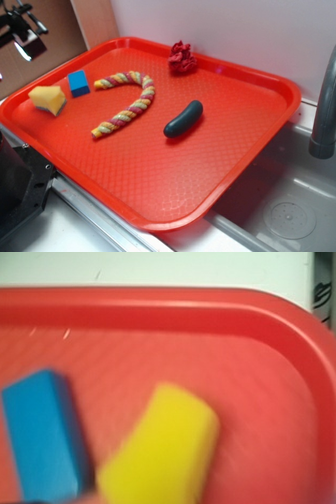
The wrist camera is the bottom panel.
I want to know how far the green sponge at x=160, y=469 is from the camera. 13.7 cm
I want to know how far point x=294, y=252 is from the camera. 18.1 cm
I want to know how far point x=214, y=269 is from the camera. 19.0 cm
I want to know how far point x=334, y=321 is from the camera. 16.2 cm
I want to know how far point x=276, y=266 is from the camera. 18.1 cm
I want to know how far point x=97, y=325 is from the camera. 18.4 cm
